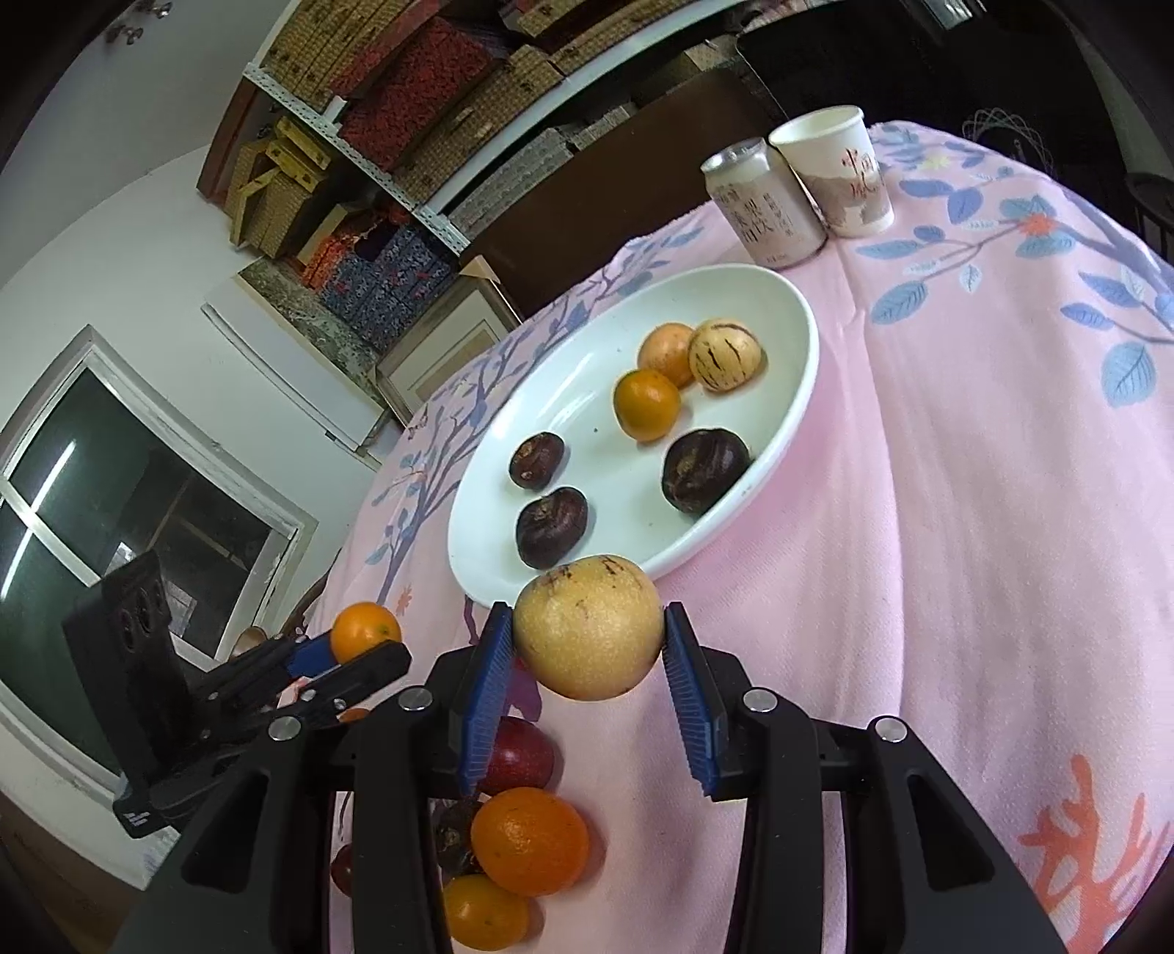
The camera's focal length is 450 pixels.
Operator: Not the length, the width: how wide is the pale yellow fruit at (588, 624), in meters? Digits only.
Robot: 0.038
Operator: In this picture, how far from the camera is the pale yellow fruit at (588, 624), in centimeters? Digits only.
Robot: 10.3
